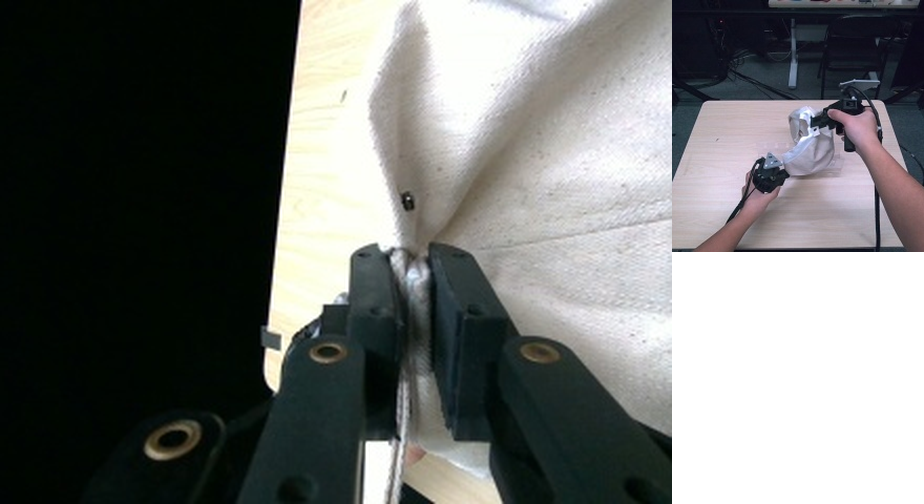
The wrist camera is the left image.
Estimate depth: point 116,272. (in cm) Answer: About 91.9 cm.
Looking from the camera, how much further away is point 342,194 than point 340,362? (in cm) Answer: Estimated 42.7 cm.
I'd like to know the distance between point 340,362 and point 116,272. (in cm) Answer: Looks like 95.0 cm.
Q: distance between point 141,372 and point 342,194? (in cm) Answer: Estimated: 72.0 cm.
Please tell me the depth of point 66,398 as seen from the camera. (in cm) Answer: Around 94.0 cm.
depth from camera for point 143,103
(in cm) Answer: Approximately 87.3 cm.
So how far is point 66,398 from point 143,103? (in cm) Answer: roughly 59.8 cm
